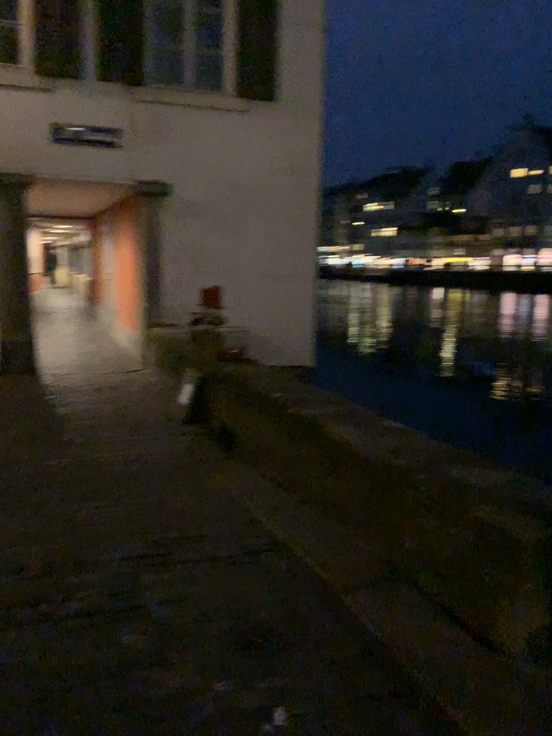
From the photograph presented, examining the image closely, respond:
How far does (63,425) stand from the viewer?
16.3 ft

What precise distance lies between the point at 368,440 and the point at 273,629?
1.08 m

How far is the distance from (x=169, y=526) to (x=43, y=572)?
735 mm

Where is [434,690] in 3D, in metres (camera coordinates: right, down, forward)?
(0.51, 1.06, 1.96)

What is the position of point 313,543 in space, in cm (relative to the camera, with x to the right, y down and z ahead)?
(19, 90, 298)

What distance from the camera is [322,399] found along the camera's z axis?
3822 millimetres

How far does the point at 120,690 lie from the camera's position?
1929mm

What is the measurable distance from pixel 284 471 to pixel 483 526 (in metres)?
1.83

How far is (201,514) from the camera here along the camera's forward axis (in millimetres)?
3410

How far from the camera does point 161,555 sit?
9.51 feet

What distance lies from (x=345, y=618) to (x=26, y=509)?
74.3 inches

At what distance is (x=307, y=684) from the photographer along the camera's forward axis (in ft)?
6.65

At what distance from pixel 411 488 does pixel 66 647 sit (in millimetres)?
1479

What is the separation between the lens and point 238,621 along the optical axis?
93.9 inches

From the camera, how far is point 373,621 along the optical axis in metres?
2.33

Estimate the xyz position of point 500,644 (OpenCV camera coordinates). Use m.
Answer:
(0.78, 0.98, 2.10)

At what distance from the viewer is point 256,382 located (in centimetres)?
449
